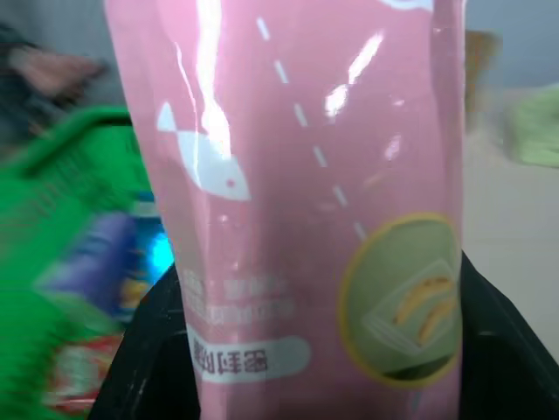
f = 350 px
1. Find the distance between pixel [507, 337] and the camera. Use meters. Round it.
0.06
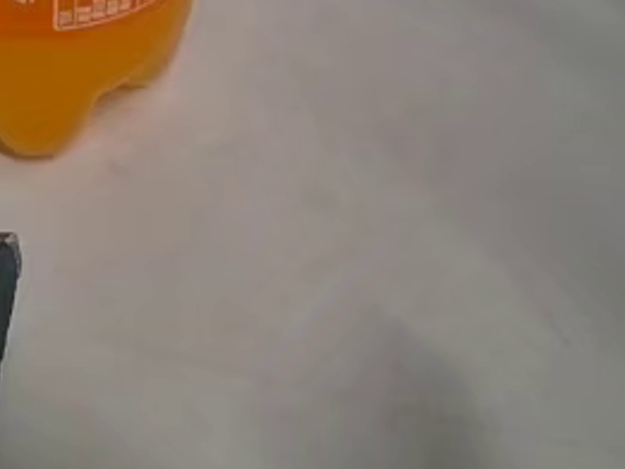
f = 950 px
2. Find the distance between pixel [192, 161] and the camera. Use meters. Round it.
0.15
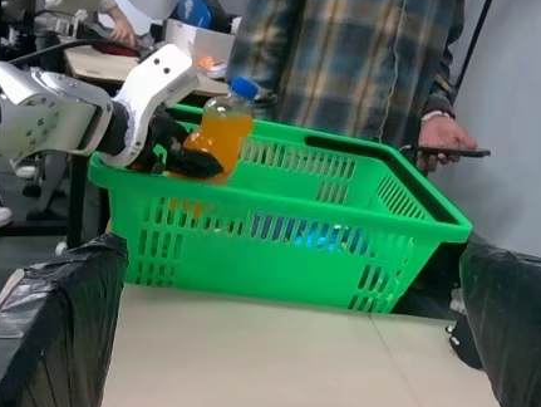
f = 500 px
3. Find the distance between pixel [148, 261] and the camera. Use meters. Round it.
0.52
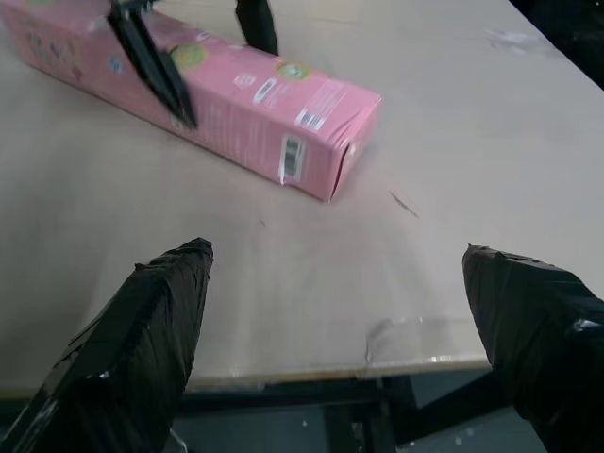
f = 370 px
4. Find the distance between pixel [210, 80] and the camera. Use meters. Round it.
0.19
